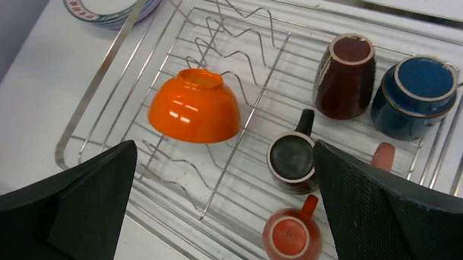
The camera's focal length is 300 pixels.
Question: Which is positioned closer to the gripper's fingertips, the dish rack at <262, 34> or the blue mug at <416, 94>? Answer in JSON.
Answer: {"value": "blue mug"}

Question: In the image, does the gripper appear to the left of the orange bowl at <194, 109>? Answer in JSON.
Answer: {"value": false}

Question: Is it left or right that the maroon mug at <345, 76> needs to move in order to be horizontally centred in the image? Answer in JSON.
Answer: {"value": "left"}

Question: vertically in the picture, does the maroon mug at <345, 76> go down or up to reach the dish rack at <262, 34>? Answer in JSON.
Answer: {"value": "up"}

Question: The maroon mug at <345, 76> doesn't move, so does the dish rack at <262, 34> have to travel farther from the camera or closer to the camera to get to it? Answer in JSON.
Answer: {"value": "closer"}

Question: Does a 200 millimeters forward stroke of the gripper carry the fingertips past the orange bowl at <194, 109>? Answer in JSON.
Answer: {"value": true}

